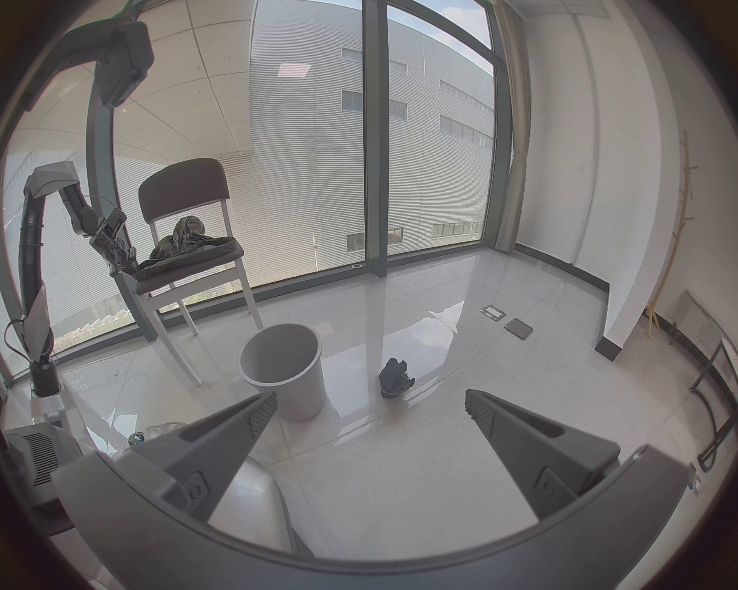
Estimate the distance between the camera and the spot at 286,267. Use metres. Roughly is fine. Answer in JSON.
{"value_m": 1.2}
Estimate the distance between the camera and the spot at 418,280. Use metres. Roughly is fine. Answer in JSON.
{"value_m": 1.3}
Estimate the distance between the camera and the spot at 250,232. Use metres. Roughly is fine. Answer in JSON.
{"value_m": 1.0}
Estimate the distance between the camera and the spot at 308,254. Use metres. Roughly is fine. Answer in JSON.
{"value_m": 1.2}
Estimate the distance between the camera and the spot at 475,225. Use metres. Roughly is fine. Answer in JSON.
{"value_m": 1.9}
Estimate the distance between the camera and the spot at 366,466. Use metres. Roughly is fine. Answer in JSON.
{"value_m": 0.4}
